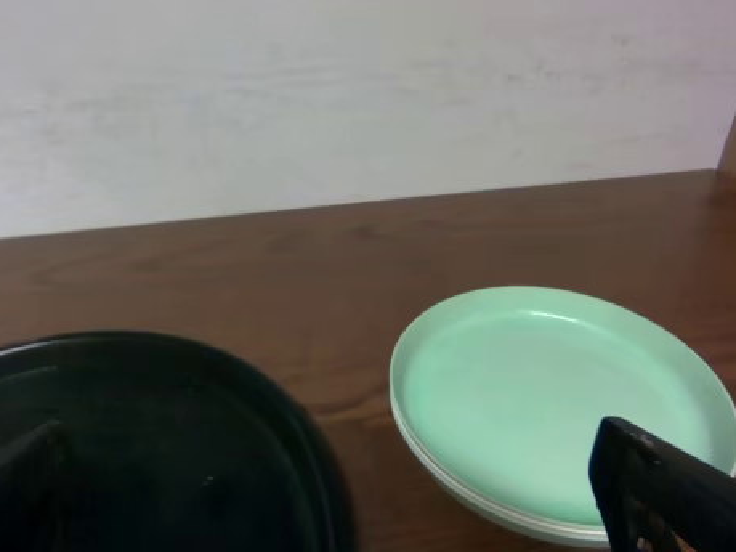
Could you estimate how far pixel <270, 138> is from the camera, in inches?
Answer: 22.5 inches
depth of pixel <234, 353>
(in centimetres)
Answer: 38.9 centimetres
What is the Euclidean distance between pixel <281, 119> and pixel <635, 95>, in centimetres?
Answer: 41.1 centimetres
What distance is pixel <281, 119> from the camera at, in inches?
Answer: 22.1 inches
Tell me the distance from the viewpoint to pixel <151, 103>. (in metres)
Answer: 0.527 metres
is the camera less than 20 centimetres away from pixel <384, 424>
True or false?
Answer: false
